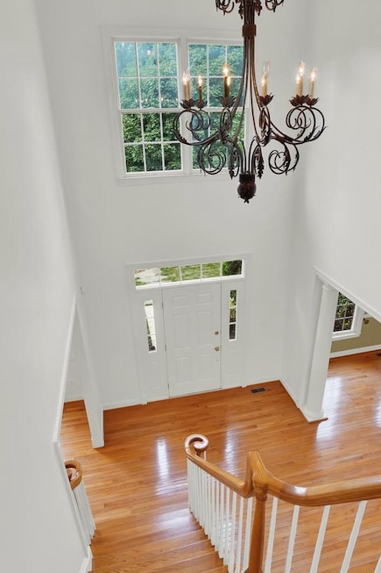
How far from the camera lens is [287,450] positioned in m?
4.75

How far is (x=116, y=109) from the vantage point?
4.18 m

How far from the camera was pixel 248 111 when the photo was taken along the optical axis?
434 centimetres

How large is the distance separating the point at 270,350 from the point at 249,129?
10.1ft

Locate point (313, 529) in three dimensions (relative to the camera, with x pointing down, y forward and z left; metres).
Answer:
(2.31, 3.64, -1.17)

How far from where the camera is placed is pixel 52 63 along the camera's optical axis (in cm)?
388

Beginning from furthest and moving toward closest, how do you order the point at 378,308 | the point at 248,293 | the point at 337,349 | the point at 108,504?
the point at 337,349 → the point at 248,293 → the point at 108,504 → the point at 378,308

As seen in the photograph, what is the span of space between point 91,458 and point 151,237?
2.79 m

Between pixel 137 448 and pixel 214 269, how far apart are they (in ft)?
8.08

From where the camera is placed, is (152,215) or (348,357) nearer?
(152,215)

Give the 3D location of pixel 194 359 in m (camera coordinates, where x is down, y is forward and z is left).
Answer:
(1.04, 5.57, -0.07)

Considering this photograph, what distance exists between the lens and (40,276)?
274cm

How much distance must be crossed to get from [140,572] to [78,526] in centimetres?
59

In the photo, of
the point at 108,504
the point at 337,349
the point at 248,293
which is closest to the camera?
the point at 108,504

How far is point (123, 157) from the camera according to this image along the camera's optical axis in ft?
14.3

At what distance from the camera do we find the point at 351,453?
4.62 metres

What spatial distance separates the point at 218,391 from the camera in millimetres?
5825

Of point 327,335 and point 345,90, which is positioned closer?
point 345,90

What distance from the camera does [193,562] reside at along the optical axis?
9.83 feet

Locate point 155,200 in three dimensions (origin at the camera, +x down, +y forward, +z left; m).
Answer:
(-0.99, 4.56, 0.40)

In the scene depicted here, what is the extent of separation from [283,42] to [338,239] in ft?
7.25

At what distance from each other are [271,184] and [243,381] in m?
2.89

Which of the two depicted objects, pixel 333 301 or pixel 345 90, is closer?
pixel 345 90
